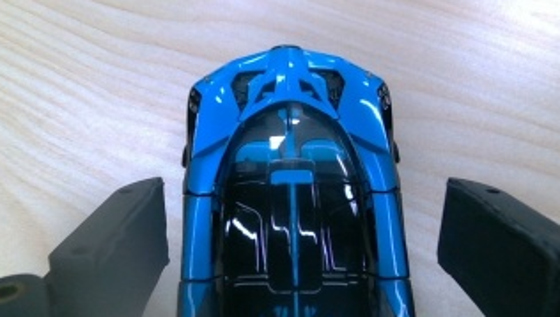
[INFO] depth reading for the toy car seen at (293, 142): 9 centimetres
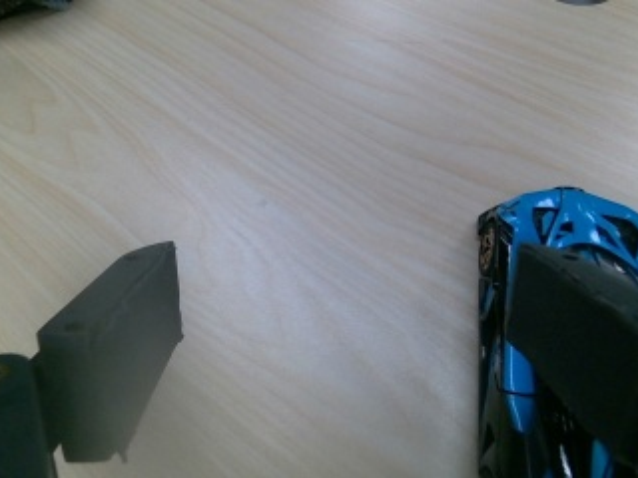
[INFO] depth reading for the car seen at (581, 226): 17 centimetres
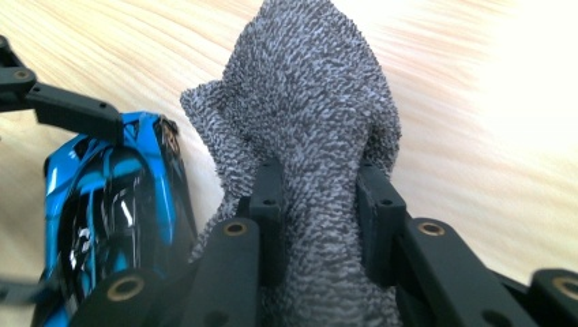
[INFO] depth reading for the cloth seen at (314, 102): 8 centimetres
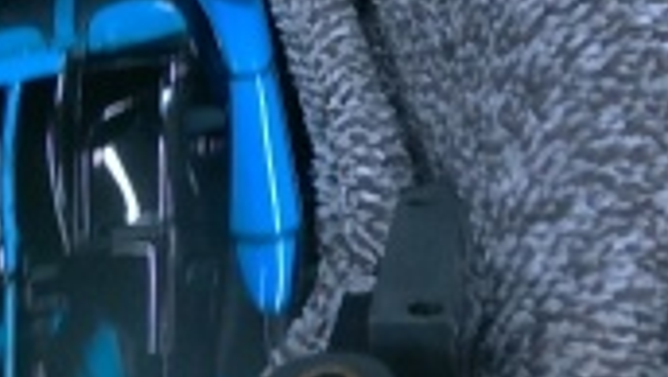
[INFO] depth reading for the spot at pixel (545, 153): 7 centimetres
